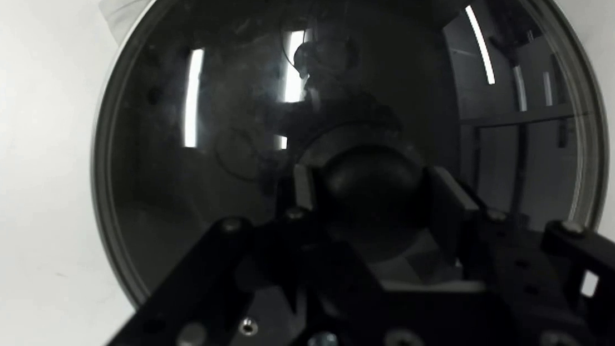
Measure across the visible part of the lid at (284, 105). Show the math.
Physical span ≈ 24.1 cm
Edge pixels: (94, 139), (584, 54)
Apparent span = √((584 − 94)² + (139 − 54)²) = 497 px
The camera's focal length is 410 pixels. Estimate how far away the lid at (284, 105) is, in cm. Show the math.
Depth = focal length × physical span / apparent span = 410 × 24.1 / 497 = 19.9 cm
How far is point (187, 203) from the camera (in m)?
0.218
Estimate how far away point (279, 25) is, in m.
0.203
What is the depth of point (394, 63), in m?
0.207
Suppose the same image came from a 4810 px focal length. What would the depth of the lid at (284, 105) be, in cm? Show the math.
Depth = focal length × physical span / apparent span = 4810 × 24.1 / 497 = 233.2 cm
